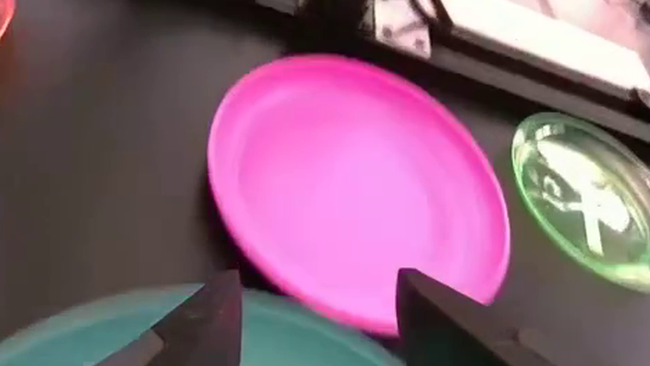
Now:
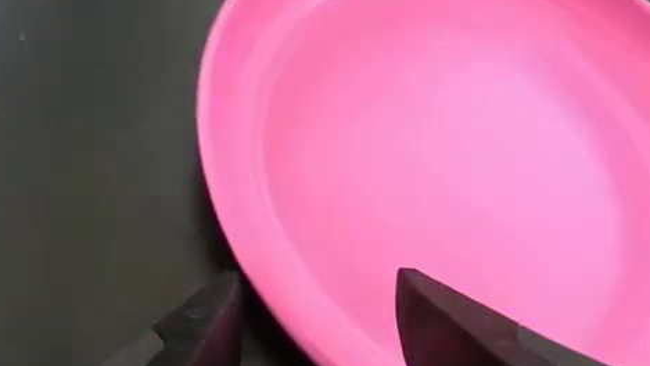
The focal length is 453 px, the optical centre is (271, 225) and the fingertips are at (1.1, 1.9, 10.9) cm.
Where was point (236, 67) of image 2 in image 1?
[228, 133]
